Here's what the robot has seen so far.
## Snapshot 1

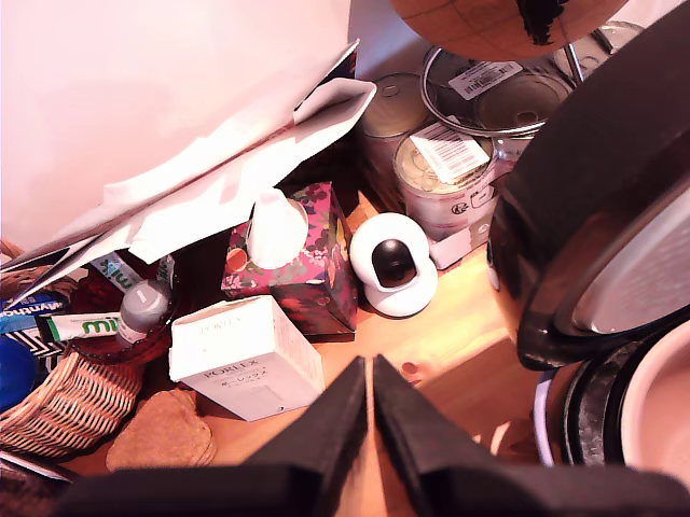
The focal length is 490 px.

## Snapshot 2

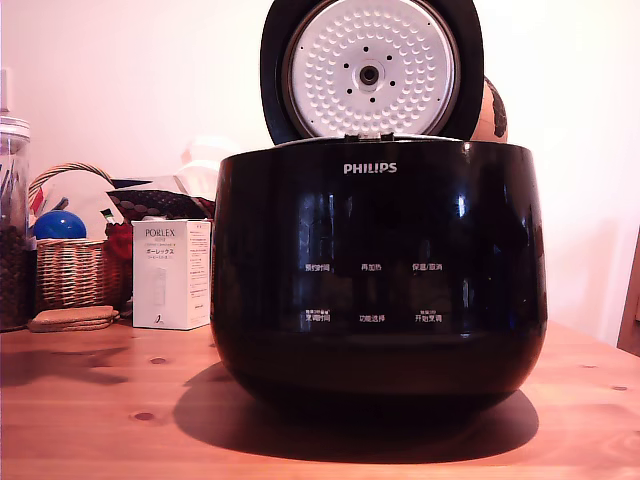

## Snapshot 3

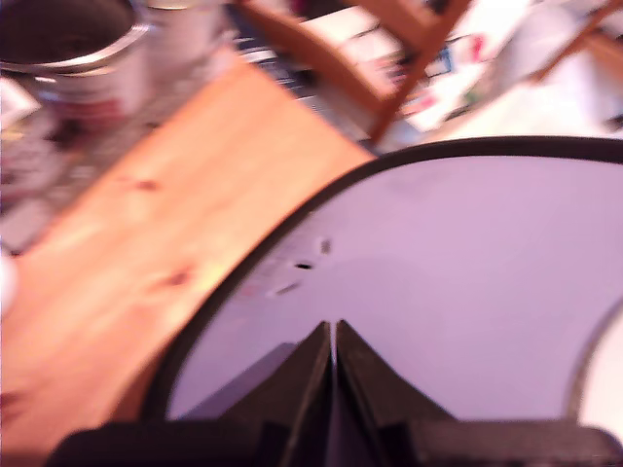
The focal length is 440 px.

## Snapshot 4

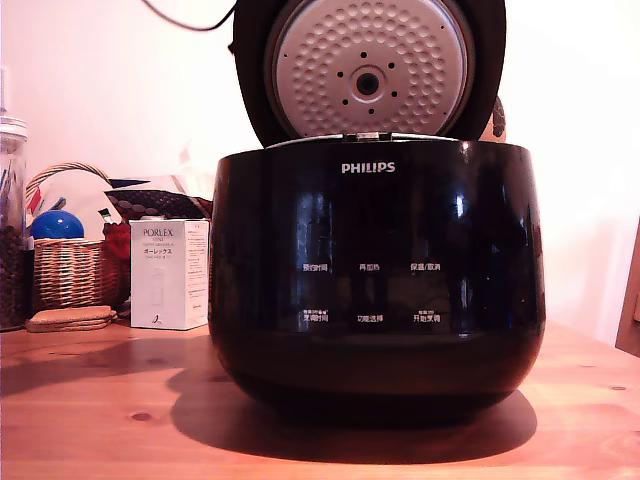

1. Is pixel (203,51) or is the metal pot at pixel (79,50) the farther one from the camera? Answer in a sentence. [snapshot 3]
Of pixel (203,51) and the metal pot at pixel (79,50), the camera is farther from pixel (203,51).
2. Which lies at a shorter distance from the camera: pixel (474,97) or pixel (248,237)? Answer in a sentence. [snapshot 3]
Pixel (474,97) and pixel (248,237) differ in depth, and the closer of them is pixel (248,237).
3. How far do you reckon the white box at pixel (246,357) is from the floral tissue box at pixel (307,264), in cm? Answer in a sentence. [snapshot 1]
The direct distance between the white box at pixel (246,357) and the floral tissue box at pixel (307,264) works out to 9.3 centimeters.
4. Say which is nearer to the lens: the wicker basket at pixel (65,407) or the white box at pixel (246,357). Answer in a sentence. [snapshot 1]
Out of the wicker basket at pixel (65,407) and the white box at pixel (246,357), closest to the camera is the white box.
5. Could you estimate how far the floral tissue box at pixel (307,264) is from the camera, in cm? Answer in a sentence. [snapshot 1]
Judging by eye, the floral tissue box at pixel (307,264) is 42.3 centimeters from the camera.
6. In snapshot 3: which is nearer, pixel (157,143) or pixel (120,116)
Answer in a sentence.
Between pixel (157,143) and pixel (120,116), the one that comes first in depth is pixel (120,116).
